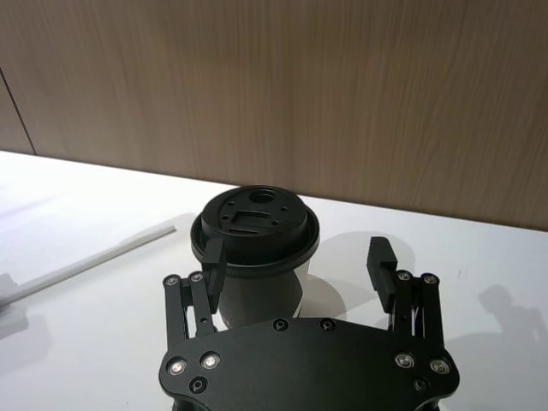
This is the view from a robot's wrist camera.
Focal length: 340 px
**How far is the surface at (240, 353) to the surface at (115, 294)? Answer in cm. Use a full sentence.**
The segment joining the surface at (240, 353) and the surface at (115, 294) has a length of 27.7 centimeters.

**So how far away from us is the surface at (240, 353) in this picture? Answer in cm. Use a full sentence.**
The depth of the surface at (240, 353) is 11.3 centimeters.

**What's the z-distance of the surface at (137, 369) from the camera? Answer in cm. Use a full sentence.**
Measured from the camera, the surface at (137, 369) is 27.2 centimeters away.

**Is the surface at (153, 53) more remote from the camera than the surface at (338, 74)? Yes or no?**
yes

**What's the distance to the surface at (31, 226) from the camera position? Answer in cm. Use a full sentence.**
Along the camera's viewing axis, the surface at (31, 226) is 42.4 centimeters out.

**Where along the depth axis is the surface at (157, 83), counting from the camera? Answer in cm. Use a full sentence.**
The camera sees the surface at (157, 83) at a depth of 45.0 centimeters.

**What distance separates the surface at (115, 294) from the camera? Answer in cm. Use a full sentence.**
Measured from the camera, the surface at (115, 294) is 34.1 centimeters away.

